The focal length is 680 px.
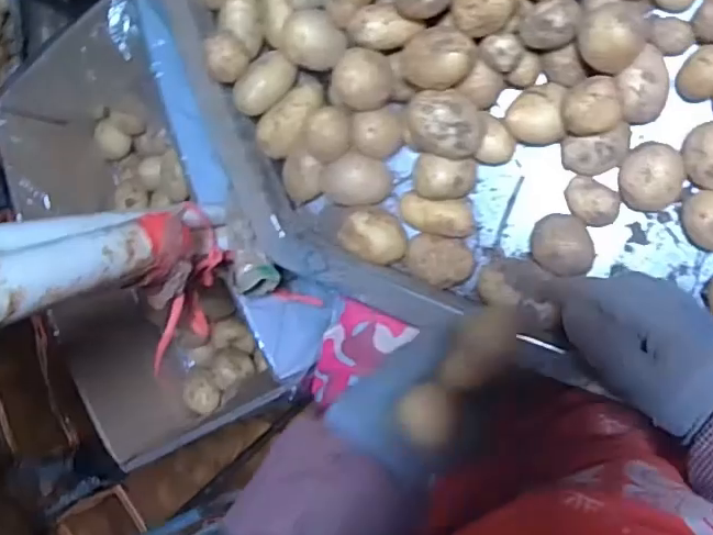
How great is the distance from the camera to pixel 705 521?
338 mm

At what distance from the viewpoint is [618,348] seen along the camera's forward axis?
1.259ft

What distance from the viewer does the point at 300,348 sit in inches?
23.93

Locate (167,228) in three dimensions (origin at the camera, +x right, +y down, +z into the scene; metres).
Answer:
(-0.119, -0.019, 0.408)

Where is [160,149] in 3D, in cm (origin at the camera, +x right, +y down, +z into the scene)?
(-25.4, -13.0, 81.6)

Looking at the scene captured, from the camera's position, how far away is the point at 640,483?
368 mm

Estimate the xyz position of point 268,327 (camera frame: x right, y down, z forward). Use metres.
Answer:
(-0.080, 0.052, 0.590)

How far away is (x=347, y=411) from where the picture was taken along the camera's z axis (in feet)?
1.486

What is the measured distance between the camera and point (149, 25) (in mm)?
624

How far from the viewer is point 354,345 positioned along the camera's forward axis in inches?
22.90

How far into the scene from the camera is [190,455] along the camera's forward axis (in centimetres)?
113.0

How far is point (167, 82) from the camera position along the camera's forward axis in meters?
0.606

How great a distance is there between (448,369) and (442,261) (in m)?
0.120
